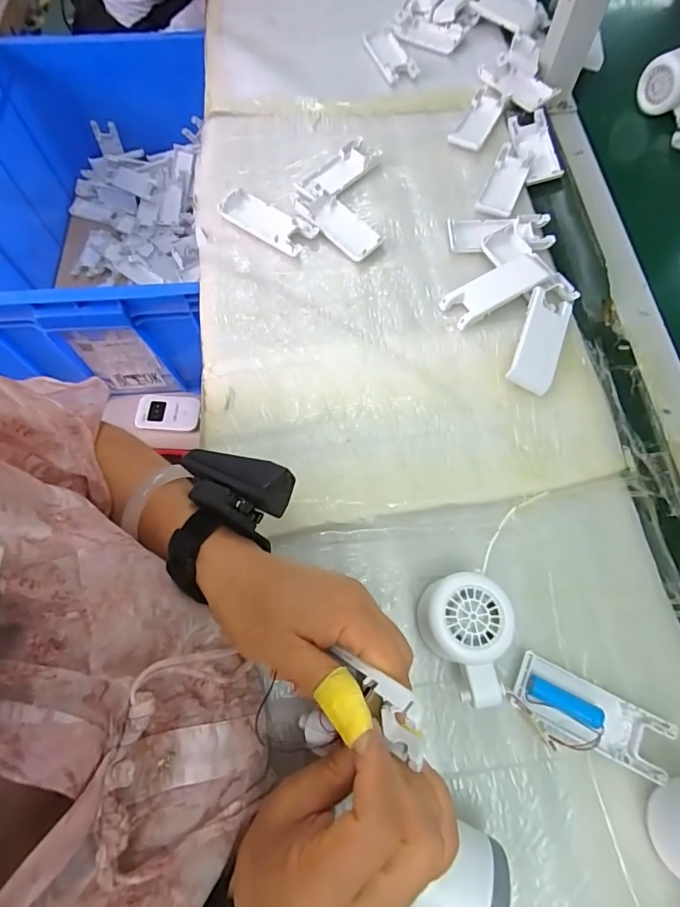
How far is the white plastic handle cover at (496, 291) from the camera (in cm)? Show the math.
Edges: (444, 311), (538, 257)
Real size ~ 10.5 cm
Size in pixels = sqrt((538 - 444)**2 + (311 - 257)**2) = 108 px
Focal length ~ 450 px
Distance from the camera = focal length * real size / size in pixels = 450 * 10.5 / 108 = 43.8 cm
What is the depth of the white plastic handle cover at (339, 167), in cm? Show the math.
Edges: (306, 197), (367, 146)
Real size ~ 8.9 cm
Size in pixels = sqrt((367 - 306)**2 + (197 - 146)**2) = 80 px
Distance from the camera = focal length * real size / size in pixels = 450 * 8.9 / 80 = 50.1 cm
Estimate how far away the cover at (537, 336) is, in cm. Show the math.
Edges: (561, 277), (527, 391)
Real size ~ 10.9 cm
Size in pixels = sqrt((561 - 527)**2 + (391 - 277)**2) = 119 px
Distance from the camera = focal length * real size / size in pixels = 450 * 10.9 / 119 = 41.2 cm
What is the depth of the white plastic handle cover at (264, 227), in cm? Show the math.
Edges: (219, 203), (300, 249)
Real size ~ 9.7 cm
Size in pixels = sqrt((300 - 219)**2 + (249 - 203)**2) = 93 px
Distance from the camera = focal length * real size / size in pixels = 450 * 9.7 / 93 = 46.9 cm
